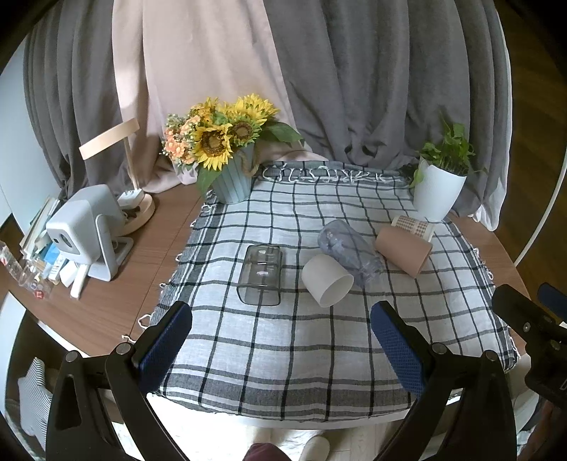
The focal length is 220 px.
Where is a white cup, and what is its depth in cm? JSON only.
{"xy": [327, 284], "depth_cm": 30.4}
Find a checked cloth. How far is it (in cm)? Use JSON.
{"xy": [284, 340], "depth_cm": 30.4}
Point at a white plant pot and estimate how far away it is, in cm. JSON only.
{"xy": [438, 193], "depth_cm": 43.8}
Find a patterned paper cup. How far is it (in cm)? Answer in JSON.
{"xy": [413, 223], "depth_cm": 40.0}
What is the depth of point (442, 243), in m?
0.43
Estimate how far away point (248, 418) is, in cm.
22.2
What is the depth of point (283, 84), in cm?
51.9
